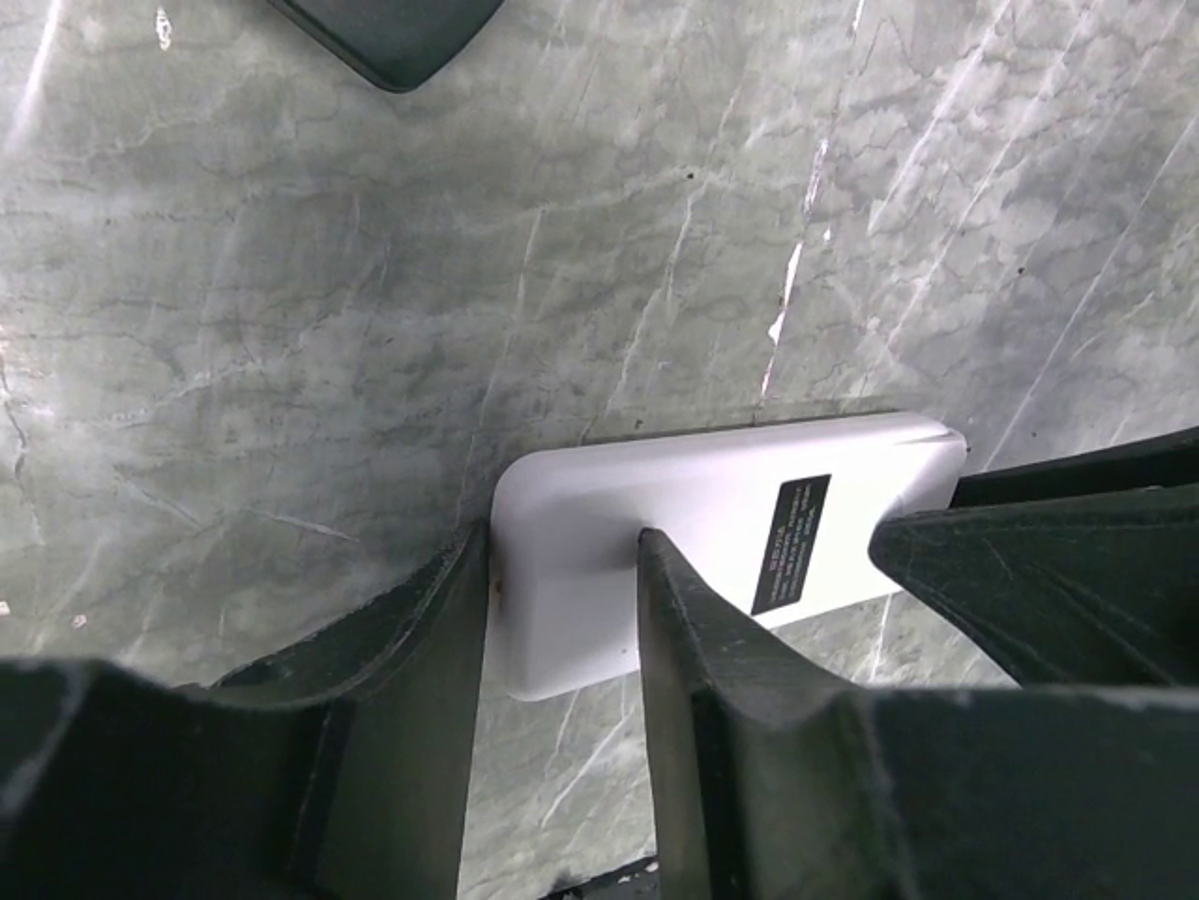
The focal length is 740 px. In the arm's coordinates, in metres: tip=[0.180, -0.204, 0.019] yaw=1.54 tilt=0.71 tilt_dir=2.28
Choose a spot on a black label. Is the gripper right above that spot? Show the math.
Black label: pixel (800, 497)
Spot straight below the gripper: (567, 541)
Offset right in the image ≈ 0.057 m
Offset up in the image ≈ -0.002 m
Image right, in the arm's axes = (cos(yaw), sin(yaw)) = (cos(1.54), sin(1.54)) = (0.031, 1.000)
Image up, in the arm's axes = (-sin(yaw), cos(yaw)) = (-1.000, 0.031)
Move = offset right × image right + offset up × image up = 0.057 × (0.031, 1.000) + (-0.002) × (-1.000, 0.031) = (0.004, 0.057) m
Goal = tip + move = (0.180, -0.204) + (0.004, 0.057) = (0.184, -0.147) m
Distance to move = √(0.004² + 0.057²) = 0.057 m
Lined up (within 0.02 m)? 0.057 ≥ 0.02, so no
